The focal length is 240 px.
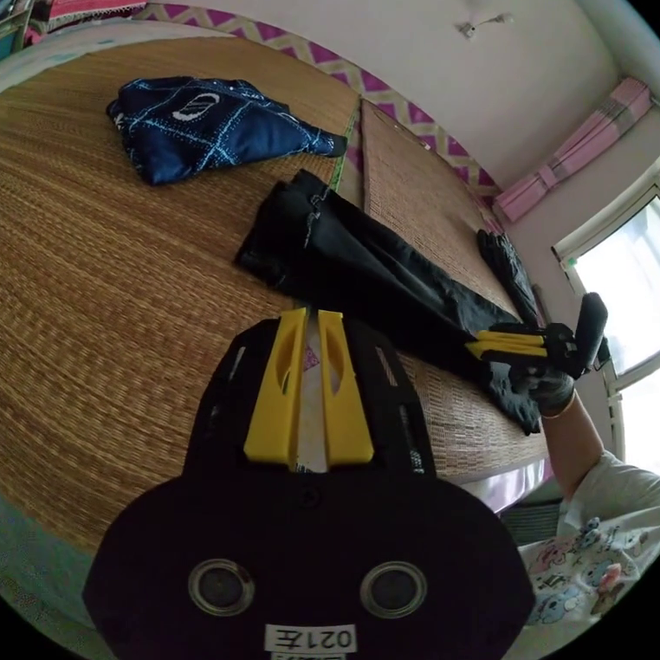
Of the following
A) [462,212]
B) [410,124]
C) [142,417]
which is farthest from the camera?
[410,124]

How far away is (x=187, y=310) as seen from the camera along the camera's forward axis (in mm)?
226

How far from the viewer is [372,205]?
0.54 meters

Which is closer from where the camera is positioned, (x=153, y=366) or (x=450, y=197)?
(x=153, y=366)

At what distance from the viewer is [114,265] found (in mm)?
193

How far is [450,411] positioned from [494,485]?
25.1 centimetres

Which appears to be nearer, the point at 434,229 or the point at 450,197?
the point at 434,229

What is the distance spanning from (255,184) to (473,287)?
2.291 feet

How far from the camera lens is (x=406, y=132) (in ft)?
4.94

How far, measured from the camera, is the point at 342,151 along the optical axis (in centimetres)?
46.0

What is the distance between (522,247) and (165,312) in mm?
2663

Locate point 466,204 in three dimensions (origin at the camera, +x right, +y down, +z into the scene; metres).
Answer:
(0.913, -0.802, 1.343)

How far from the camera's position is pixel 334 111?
78.5 cm

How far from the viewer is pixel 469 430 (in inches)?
17.05

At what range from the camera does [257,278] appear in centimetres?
28.7

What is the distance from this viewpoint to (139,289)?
0.20 meters

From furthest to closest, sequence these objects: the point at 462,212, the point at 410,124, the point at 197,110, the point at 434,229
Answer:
the point at 410,124, the point at 462,212, the point at 434,229, the point at 197,110

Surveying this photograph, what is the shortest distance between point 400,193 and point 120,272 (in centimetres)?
77.5

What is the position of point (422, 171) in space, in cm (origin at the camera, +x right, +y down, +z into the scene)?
(50.1, -82.6, 107.6)

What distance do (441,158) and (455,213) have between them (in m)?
1.34

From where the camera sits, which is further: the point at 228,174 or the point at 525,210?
the point at 525,210

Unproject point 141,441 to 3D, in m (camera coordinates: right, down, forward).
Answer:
(-0.159, 0.099, 0.160)

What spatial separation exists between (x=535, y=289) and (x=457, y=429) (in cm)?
197.1
